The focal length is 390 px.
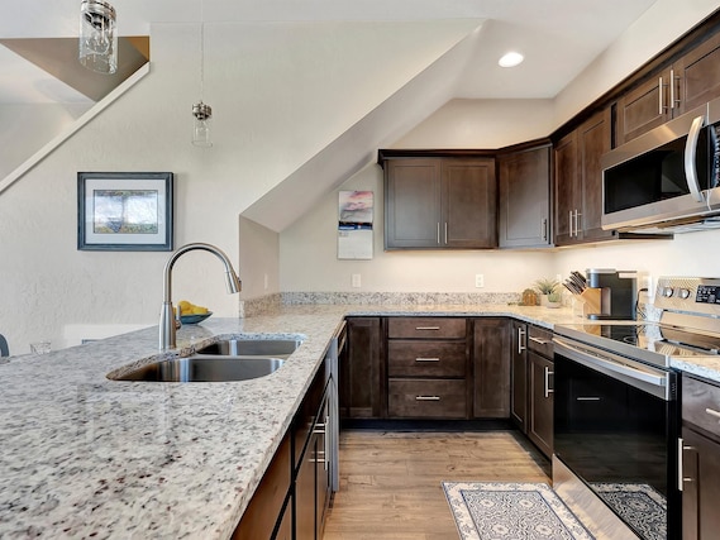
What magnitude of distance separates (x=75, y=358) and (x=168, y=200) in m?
1.36

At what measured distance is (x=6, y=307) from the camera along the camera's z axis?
241cm

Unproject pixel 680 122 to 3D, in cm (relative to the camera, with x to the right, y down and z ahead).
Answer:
(126, -58, 154)

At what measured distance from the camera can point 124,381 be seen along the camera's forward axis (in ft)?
3.50

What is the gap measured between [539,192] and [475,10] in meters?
1.29

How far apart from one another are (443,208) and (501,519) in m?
2.09

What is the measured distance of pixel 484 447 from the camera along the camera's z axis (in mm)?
2583

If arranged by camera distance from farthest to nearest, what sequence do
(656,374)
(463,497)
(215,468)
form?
1. (463,497)
2. (656,374)
3. (215,468)

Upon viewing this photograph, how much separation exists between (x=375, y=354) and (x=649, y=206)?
72.7 inches

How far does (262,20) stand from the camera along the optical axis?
93.4 inches

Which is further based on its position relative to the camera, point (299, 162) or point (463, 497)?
point (299, 162)

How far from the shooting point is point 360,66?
238 cm

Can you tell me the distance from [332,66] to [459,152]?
1.20 m

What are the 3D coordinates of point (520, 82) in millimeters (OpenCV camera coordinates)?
(1252, -1458, 3047)

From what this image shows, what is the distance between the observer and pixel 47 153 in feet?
7.83

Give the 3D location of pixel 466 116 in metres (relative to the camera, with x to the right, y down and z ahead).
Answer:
(0.92, -1.32, 3.38)

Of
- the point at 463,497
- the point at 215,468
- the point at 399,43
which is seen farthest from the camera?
the point at 399,43

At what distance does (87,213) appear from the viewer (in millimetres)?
2404

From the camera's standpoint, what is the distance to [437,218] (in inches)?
122

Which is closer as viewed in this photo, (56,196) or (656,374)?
(656,374)

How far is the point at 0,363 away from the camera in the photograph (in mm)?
1316

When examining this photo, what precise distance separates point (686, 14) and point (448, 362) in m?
2.34

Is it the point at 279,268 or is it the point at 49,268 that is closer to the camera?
the point at 49,268
